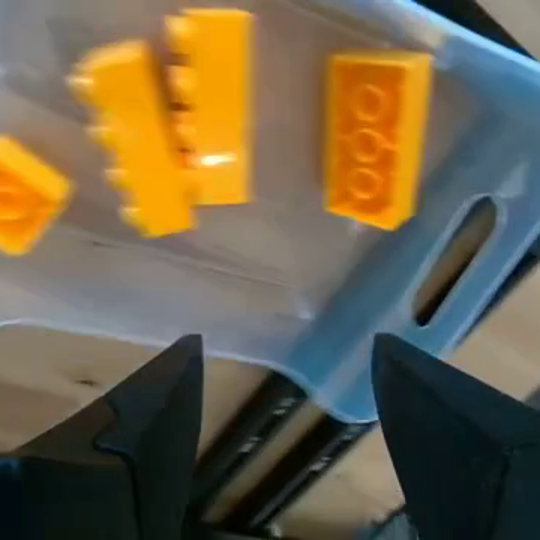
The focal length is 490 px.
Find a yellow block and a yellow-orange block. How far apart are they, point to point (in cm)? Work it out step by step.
Yellow block: pixel (209, 35), depth ≈ 15.3 cm
Yellow-orange block: pixel (378, 81), depth ≈ 17.7 cm
Difference in the image plane ≈ 6.0 cm
Depth difference = 17.7 − 15.3 = 2.4 cm
Distance = √(difference in the image plane² + depth difference²) = √(6.0² + 2.4²) = 6.5 cm
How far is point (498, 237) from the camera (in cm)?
17.1
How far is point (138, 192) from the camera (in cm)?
17.6
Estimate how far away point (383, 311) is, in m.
0.211
